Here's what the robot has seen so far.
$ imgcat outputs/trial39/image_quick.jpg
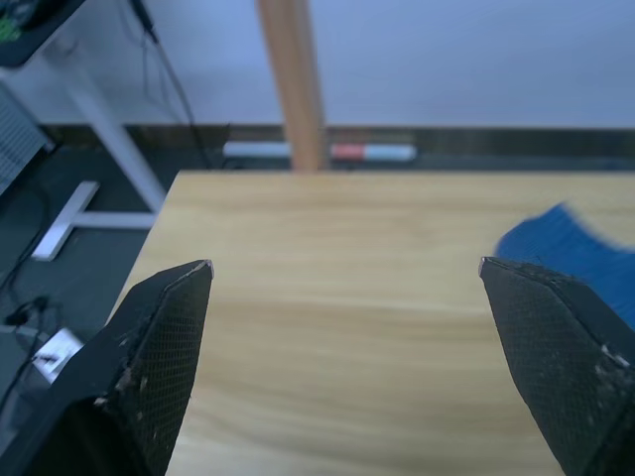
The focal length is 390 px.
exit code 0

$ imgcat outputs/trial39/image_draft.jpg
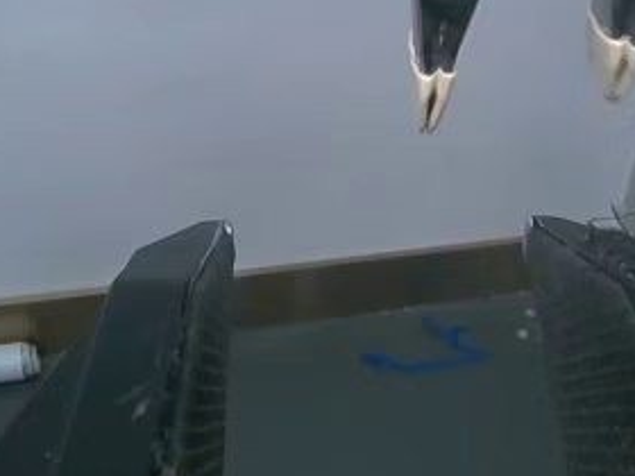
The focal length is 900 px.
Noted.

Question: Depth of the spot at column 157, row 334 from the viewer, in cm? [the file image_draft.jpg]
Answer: About 7 centimetres

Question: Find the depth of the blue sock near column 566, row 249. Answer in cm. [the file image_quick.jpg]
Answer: About 23 centimetres

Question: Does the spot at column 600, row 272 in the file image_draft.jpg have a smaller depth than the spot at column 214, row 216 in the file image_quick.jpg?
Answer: Yes

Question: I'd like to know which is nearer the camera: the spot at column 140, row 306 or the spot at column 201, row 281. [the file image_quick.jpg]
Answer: The spot at column 140, row 306

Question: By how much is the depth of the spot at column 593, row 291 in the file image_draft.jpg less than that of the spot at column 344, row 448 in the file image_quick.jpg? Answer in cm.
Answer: 10 centimetres

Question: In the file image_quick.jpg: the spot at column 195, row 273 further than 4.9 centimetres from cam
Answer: Yes

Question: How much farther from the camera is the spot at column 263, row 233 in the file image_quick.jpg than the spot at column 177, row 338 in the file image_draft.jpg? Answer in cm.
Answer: 20 centimetres

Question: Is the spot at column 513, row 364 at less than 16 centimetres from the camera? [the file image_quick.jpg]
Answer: Yes

